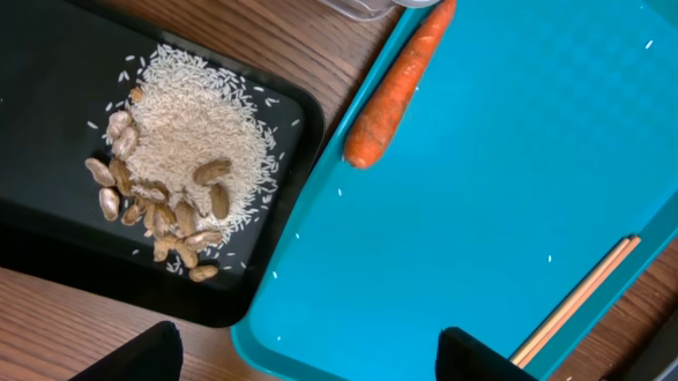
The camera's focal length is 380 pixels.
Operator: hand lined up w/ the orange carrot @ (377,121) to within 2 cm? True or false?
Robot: false
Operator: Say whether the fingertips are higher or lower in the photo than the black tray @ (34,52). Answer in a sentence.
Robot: In the photo, the fingertips appear lower than the black tray @ (34,52).
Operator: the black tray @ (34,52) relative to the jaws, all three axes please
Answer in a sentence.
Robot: In the tool frame, the black tray @ (34,52) is offset from the fingertips by 18.2 cm left, 5.7 cm up and 19.3 cm forward.
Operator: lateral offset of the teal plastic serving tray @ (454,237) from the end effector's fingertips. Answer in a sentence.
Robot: The side-to-side move that centers the gripper on the teal plastic serving tray @ (454,237) is 12.1 cm right.
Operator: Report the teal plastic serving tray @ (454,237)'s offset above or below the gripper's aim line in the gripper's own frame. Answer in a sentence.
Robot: The TCP, moving up or down in the end effector's frame to center on the teal plastic serving tray @ (454,237), needs to go 8.8 cm down.
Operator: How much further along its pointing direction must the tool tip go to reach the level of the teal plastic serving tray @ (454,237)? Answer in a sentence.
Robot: The remaining forward travel before the fingers are even with the teal plastic serving tray @ (454,237) is 20.3 cm.
